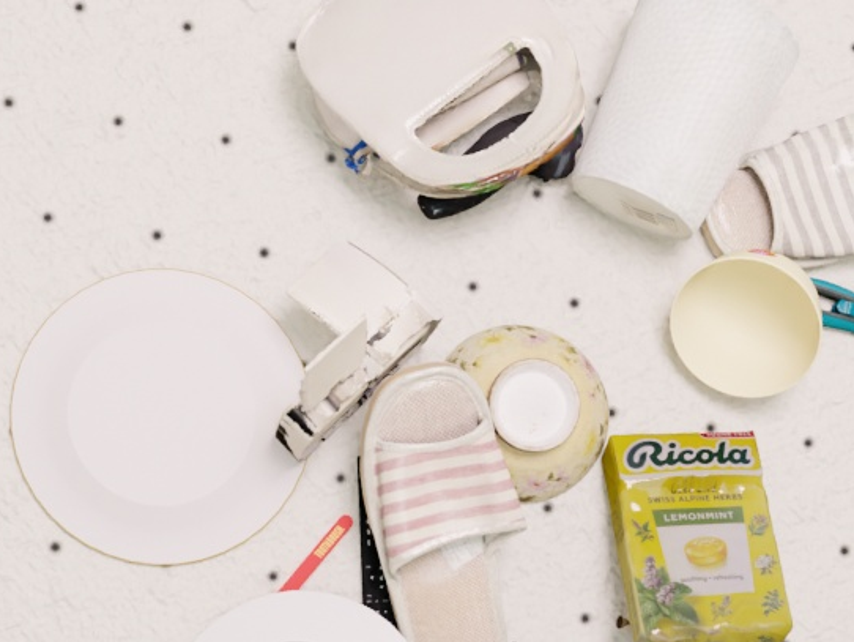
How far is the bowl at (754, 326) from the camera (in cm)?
113.9
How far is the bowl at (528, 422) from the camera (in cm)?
112.3
